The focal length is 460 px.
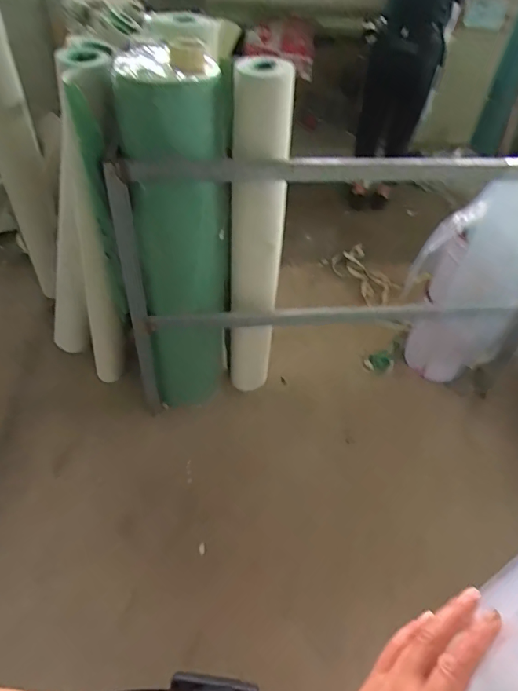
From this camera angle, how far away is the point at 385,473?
1.98m

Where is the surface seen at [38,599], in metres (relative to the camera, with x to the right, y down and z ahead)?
(-0.717, 0.824, 1.478)

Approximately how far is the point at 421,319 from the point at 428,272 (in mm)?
203

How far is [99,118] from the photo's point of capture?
103.7 cm

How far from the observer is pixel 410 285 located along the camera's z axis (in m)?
1.97

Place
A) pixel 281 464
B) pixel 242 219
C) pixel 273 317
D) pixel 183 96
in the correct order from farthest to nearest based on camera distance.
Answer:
pixel 281 464 → pixel 273 317 → pixel 242 219 → pixel 183 96

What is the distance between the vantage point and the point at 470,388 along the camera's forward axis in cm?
202.7

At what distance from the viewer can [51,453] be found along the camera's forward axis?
1.66m

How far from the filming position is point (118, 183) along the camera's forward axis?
1137 millimetres

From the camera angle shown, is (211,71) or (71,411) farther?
(71,411)

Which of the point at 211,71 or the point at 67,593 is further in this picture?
the point at 67,593

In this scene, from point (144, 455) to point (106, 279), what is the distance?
664mm

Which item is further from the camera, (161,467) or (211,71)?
(161,467)

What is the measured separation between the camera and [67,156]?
4.443 ft

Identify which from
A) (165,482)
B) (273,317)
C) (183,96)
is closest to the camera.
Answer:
(183,96)

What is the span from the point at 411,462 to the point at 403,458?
39mm

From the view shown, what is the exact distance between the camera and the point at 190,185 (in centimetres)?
122.2

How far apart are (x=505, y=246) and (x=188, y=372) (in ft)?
4.00

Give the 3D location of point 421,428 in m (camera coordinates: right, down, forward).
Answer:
(0.714, 0.365, 2.006)

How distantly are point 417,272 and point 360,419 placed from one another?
2.255ft

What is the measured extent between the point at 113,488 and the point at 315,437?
88.6cm

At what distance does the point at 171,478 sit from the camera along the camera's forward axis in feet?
5.40

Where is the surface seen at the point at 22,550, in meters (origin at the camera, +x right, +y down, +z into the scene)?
(-0.807, 0.697, 1.553)
